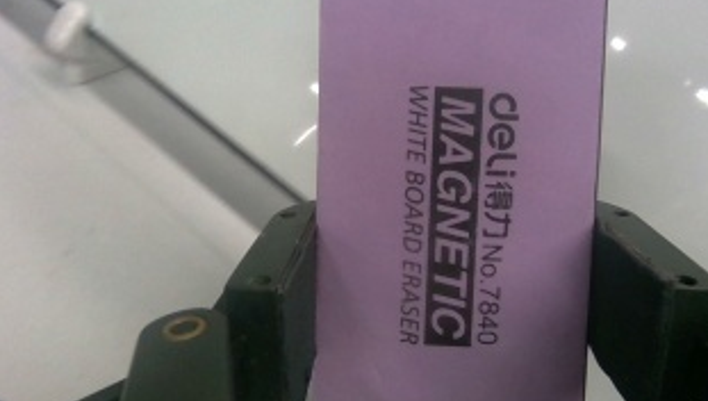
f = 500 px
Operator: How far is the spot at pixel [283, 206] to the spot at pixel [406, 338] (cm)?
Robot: 14.2
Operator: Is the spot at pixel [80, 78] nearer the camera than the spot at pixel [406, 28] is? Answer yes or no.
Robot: no
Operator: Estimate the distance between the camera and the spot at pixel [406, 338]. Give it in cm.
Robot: 8.0
